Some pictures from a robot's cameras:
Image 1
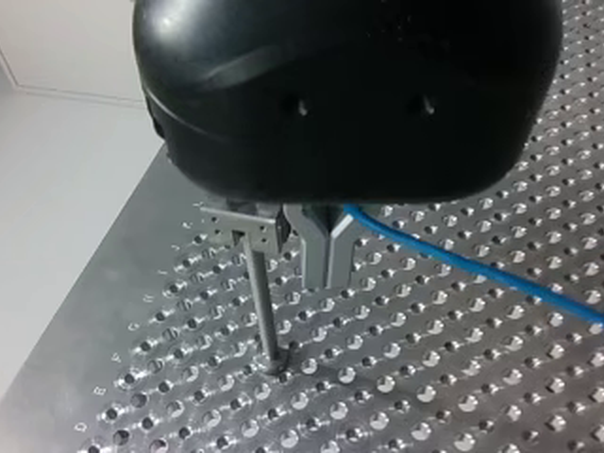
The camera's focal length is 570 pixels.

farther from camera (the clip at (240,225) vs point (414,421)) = point (414,421)
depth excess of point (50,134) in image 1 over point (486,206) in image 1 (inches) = 45.6
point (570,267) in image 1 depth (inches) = 13.3
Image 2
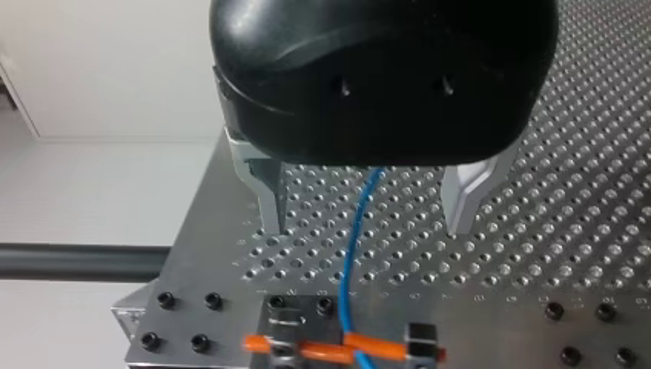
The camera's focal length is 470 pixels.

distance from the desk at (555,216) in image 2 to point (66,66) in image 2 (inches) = 61.3
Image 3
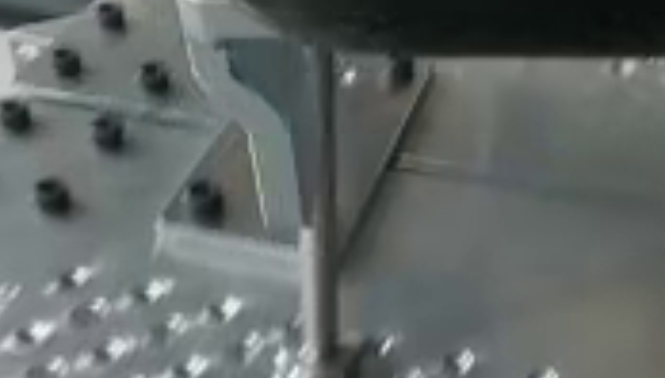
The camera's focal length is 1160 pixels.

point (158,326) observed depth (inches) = 11.3
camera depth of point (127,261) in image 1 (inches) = 14.0
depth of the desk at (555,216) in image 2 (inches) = 13.9
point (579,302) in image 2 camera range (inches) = 11.5
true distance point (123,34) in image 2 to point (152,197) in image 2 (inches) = 19.3
